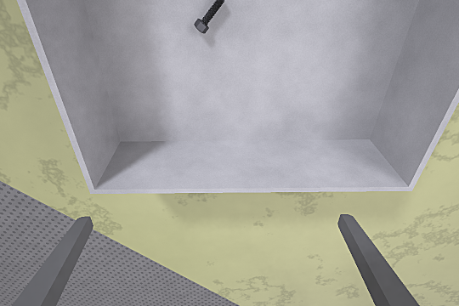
The gap between the jaw tips and the bin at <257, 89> is about 15.7 centimetres.
The gap between the jaw tips and the bolt is about 15.7 centimetres.
The gap between the jaw tips and pixel <5, 142> is about 27.4 centimetres.
